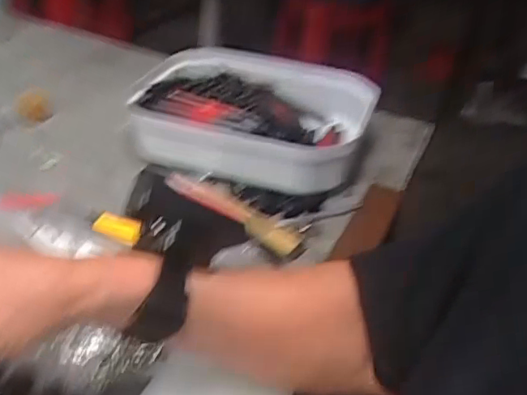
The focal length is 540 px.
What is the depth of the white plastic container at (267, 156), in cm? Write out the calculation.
Edges: (129, 94), (362, 141)
Physical size ~ 29.6 cm
Size in the image = sqrt((362 - 129)**2 + (141 - 94)**2) = 238 px
Depth = focal length * physical size / size in the image = 540 * 29.6 / 238 = 67.2 cm
